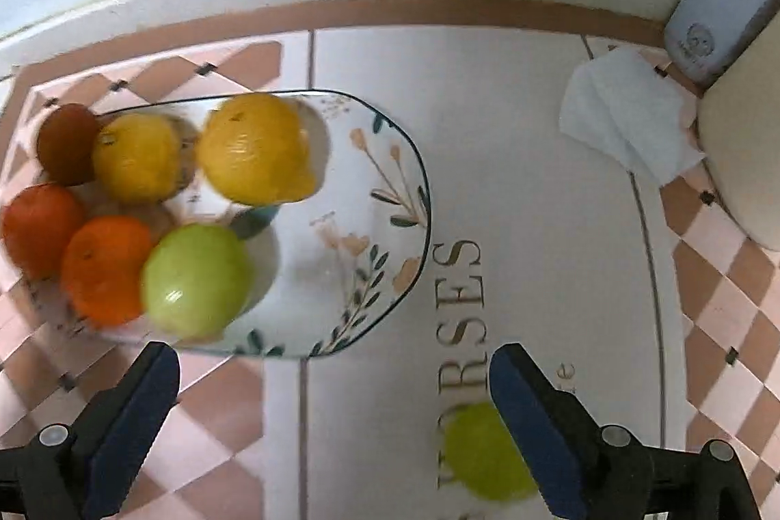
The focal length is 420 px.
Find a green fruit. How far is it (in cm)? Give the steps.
Pixel: (197, 277)
Endpoints: (197, 223), (197, 338)
Span in the image = 338 - 223 = 115 px
Real span ≈ 5.6 cm
Depth = focal length · real span / span in the image = 420 · 5.6 / 115 = 20.5 cm
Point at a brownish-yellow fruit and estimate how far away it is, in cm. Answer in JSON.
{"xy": [68, 132], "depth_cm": 22.3}
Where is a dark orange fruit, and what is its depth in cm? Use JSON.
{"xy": [41, 221], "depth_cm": 21.0}
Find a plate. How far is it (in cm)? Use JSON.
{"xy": [337, 258], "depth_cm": 23.5}
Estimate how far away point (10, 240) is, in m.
0.21
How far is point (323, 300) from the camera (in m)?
0.23
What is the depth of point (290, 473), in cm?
20.6
